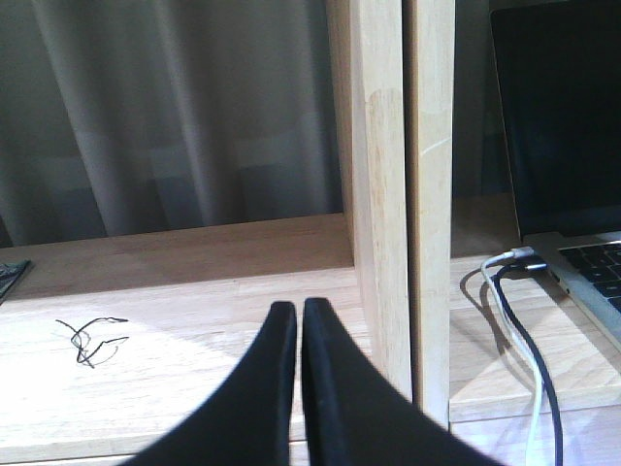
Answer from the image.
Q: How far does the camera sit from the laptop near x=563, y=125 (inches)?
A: 18.0
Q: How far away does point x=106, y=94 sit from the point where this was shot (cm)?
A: 58.9
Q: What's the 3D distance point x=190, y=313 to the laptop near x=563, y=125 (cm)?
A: 38.6
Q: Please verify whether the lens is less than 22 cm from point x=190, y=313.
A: nope
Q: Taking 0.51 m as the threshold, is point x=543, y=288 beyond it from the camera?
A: nope
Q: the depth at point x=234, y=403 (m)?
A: 0.074
